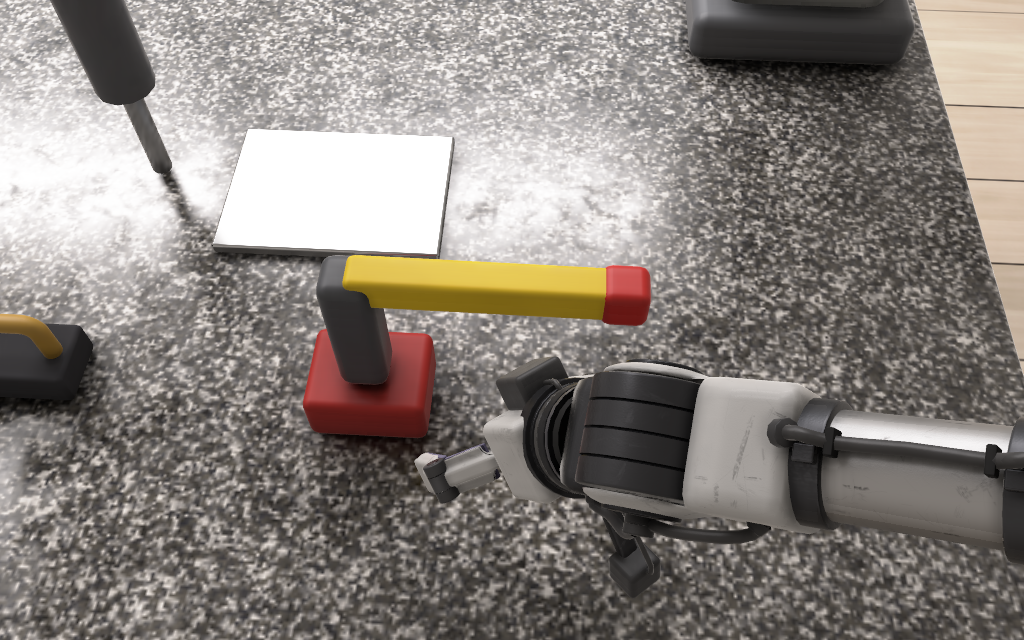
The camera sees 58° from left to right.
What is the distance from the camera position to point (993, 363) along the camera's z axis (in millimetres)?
824

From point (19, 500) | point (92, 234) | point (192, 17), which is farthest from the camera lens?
point (192, 17)

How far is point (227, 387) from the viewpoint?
2.670 ft

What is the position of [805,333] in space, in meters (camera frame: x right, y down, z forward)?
(0.266, 0.012, 0.843)

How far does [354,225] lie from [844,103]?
1.792 feet

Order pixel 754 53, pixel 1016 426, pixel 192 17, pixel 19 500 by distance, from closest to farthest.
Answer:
1. pixel 1016 426
2. pixel 19 500
3. pixel 754 53
4. pixel 192 17

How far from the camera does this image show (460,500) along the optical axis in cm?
75.3

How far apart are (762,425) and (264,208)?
0.642m

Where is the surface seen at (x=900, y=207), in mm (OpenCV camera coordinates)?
(388, -112, 927)

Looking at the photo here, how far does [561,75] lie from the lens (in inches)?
40.92

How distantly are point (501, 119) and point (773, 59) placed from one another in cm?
31.6

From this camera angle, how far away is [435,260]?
25.97 inches

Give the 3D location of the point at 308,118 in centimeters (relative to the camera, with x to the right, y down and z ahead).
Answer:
(-22.0, -21.8, 100.3)

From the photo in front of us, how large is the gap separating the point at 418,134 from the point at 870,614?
62.9 centimetres

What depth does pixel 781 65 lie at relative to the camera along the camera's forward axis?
104.7 centimetres

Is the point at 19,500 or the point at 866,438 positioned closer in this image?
the point at 866,438

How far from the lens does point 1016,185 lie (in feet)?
6.828

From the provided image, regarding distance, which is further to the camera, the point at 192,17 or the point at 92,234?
the point at 192,17

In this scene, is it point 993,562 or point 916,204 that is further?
point 916,204

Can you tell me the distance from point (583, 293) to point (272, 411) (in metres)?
0.315

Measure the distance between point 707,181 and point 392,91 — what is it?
0.358 m

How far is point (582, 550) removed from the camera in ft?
2.391

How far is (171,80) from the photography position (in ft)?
3.406
